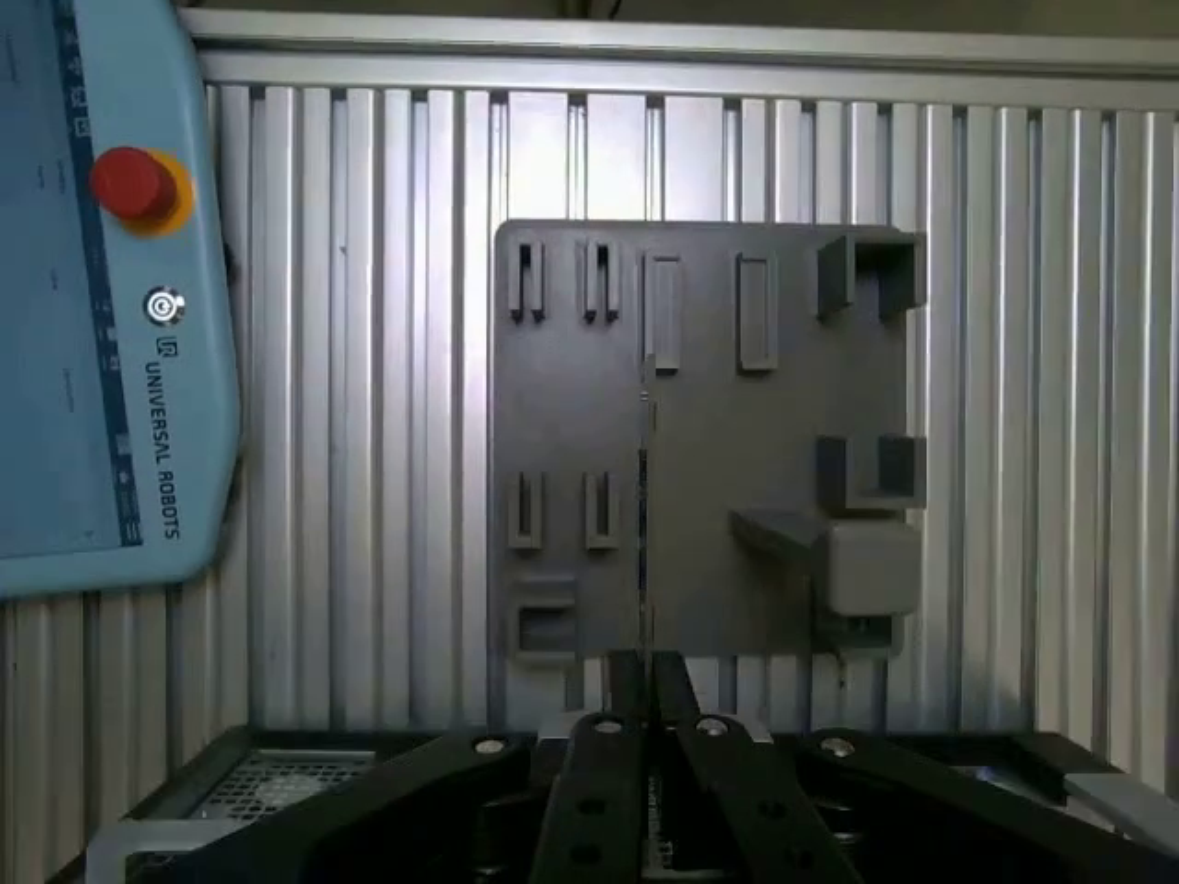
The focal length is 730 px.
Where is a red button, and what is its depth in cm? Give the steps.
Position in the image: (133, 185)
Opposite edges: (133, 148), (133, 220)
Apparent span = 220 − 148 = 72 px
Real span ≈ 2.9 cm
Depth = focal length × real span ÷ apparent span = 730 × 2.9 ÷ 72 = 29.4 cm
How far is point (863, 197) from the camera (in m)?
0.372
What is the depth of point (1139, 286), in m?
0.381
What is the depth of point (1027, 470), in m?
0.378
